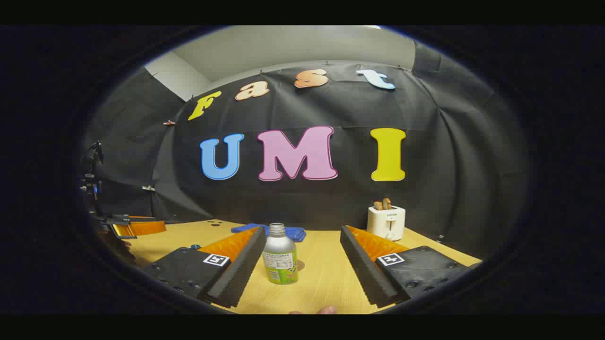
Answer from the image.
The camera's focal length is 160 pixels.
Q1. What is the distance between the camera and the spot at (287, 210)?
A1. ~812 millimetres

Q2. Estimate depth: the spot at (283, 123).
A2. ~805 millimetres

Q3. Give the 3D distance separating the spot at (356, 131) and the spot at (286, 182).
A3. ~478 millimetres

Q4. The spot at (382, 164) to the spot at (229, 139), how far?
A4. ~895 millimetres

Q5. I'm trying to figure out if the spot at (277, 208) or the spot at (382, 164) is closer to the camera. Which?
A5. The spot at (382, 164)

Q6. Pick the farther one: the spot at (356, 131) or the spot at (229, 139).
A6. The spot at (229, 139)

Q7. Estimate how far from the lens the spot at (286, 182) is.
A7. ~807 millimetres

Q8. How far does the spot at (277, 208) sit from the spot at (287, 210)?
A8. ~53 millimetres

